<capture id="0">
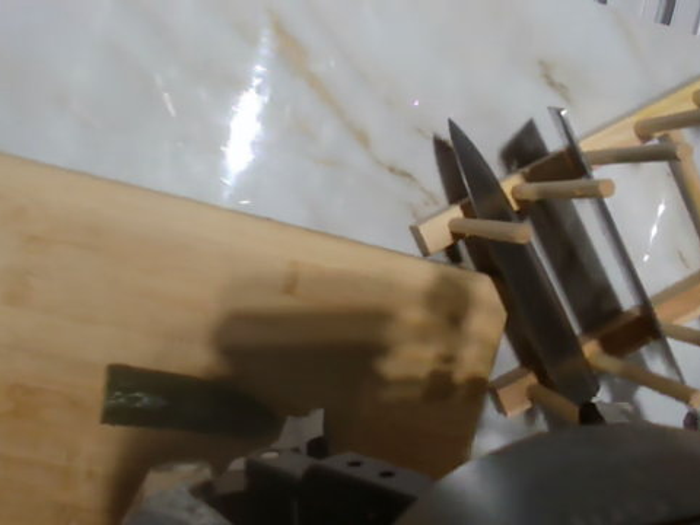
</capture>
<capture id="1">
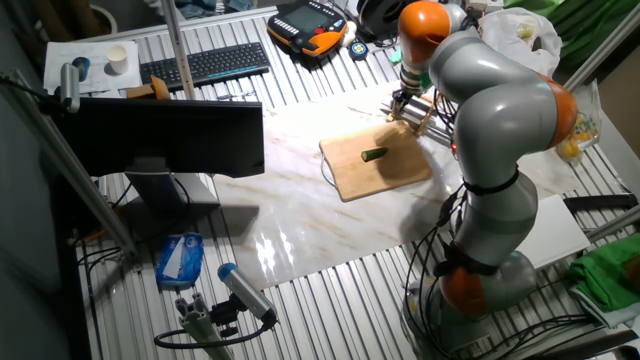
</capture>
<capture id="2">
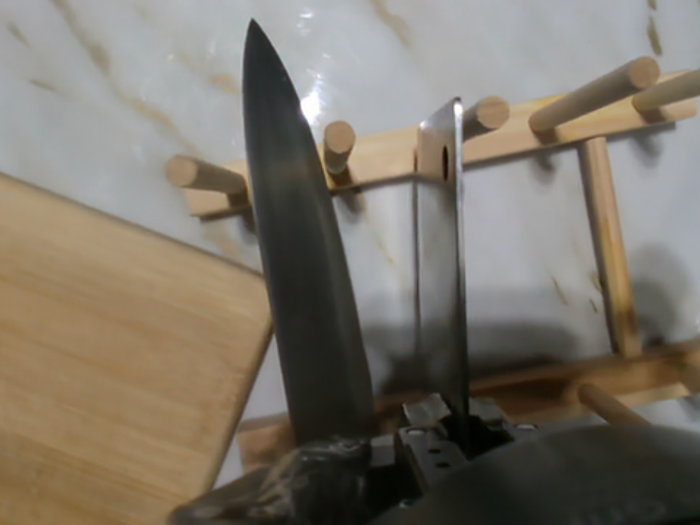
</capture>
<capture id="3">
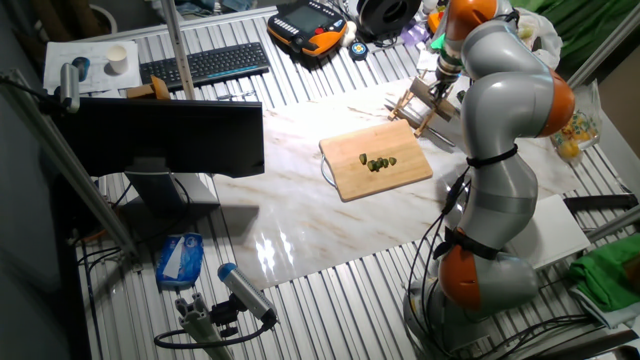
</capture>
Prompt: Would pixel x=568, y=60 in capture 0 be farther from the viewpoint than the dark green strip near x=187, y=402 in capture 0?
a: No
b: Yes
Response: b

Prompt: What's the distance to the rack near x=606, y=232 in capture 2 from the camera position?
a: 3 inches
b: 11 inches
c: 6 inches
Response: b

